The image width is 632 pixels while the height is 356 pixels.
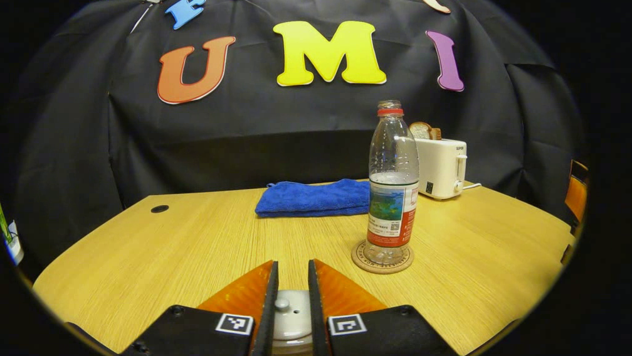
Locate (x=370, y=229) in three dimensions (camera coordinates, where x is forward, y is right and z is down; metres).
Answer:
(0.234, 0.069, 0.071)

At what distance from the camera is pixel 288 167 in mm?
593

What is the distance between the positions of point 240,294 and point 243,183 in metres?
0.536

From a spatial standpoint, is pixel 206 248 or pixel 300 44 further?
pixel 300 44

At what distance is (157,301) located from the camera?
13.2cm

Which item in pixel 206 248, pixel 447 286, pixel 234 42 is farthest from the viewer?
pixel 234 42

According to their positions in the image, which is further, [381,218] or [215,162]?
[215,162]

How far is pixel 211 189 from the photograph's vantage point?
58.1 cm

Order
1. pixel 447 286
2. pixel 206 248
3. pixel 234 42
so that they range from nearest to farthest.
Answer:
pixel 447 286
pixel 206 248
pixel 234 42

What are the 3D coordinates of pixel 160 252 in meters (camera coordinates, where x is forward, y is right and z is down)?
(0.232, -0.249, 0.139)

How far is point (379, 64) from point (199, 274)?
29.58 inches

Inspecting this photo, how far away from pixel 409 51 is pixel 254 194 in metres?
0.768

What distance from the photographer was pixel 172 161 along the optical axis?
534 millimetres

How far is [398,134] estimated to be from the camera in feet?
0.635

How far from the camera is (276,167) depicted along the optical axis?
589mm

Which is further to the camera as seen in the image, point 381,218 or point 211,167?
point 211,167

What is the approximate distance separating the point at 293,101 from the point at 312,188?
11.63 inches

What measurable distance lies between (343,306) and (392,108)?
0.667ft

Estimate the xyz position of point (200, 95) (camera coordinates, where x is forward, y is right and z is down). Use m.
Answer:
(0.510, -0.359, -0.301)

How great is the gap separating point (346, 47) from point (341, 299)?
0.706m

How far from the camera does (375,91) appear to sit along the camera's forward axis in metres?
0.558

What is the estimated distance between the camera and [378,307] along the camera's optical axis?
3.08 inches

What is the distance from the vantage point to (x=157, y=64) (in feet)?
1.491
